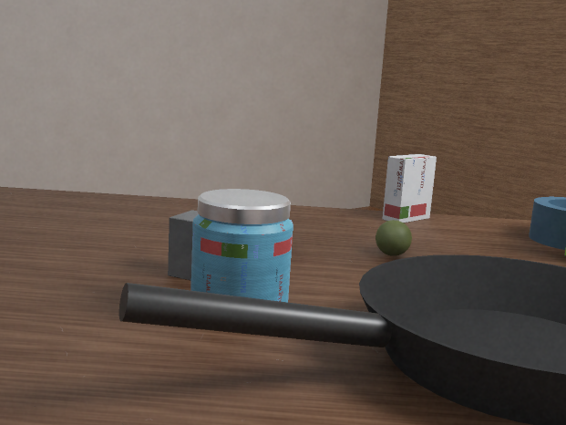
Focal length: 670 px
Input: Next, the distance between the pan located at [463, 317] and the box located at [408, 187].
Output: A straight line from the pan located at [463, 317] to the box located at [408, 187] would be 368 mm long.
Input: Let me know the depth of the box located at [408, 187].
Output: The photo places the box located at [408, 187] at a depth of 907 mm.
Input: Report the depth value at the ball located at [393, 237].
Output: The z-distance from the camera to the ball located at [393, 237] is 728 mm.
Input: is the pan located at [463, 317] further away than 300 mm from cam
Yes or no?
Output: yes
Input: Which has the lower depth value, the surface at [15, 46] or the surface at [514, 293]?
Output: Of the surface at [15, 46] and the surface at [514, 293], the lower depth value goes to the surface at [514, 293].
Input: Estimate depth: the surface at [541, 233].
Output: Along the camera's viewing axis, the surface at [541, 233] is 846 mm out.
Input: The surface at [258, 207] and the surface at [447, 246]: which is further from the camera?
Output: Between the surface at [258, 207] and the surface at [447, 246], the more distant from the lens is the surface at [447, 246].
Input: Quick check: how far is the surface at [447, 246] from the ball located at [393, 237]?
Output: Straight-line distance, the surface at [447, 246] to the ball located at [393, 237]: 110 mm.
